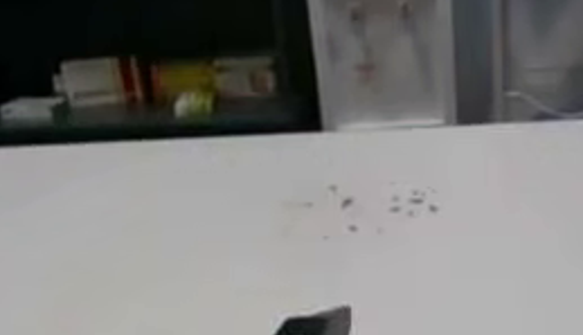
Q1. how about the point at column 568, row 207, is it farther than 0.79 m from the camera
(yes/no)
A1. no

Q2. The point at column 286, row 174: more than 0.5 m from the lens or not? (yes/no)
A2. yes

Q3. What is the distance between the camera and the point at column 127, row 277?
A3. 0.542 m

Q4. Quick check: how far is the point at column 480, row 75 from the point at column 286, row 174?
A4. 1.382 m

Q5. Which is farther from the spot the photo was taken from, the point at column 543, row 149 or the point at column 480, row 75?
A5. the point at column 480, row 75

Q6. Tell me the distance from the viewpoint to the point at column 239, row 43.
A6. 2.000 m

